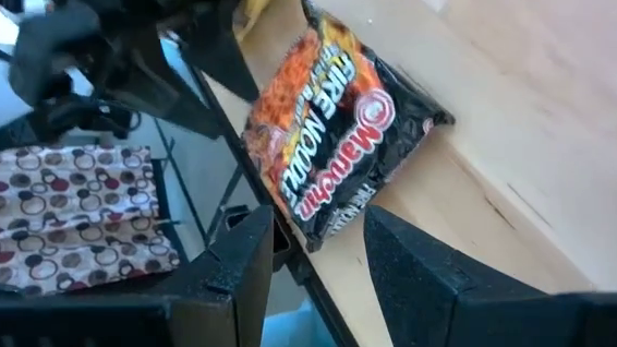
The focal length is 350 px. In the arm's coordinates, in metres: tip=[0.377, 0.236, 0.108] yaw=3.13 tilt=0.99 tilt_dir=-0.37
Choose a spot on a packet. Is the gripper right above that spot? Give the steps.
Packet: pixel (340, 120)
Where the gripper would land: (494, 194)
Gap right in the image ≈ -0.072 m
Gap up in the image ≈ 0.037 m
Image right, in the arm's axes = (cos(yaw), sin(yaw)) = (cos(3.13), sin(3.13)) = (-1.000, 0.012)
Image up, in the arm's axes = (-sin(yaw), cos(yaw)) = (-0.012, -1.000)
Move = gap right · image right + gap up · image up = -0.072 · (-1.000, 0.012) + 0.037 · (-0.012, -1.000) = (0.072, -0.038) m
Goal = tip + move = (0.377, 0.236) + (0.072, -0.038) = (0.449, 0.198) m
Length of the move = √(0.072² + (-0.038)²) = 0.081 m
Lined up (within 0.02 m)? 0.081 ≥ 0.02, so no
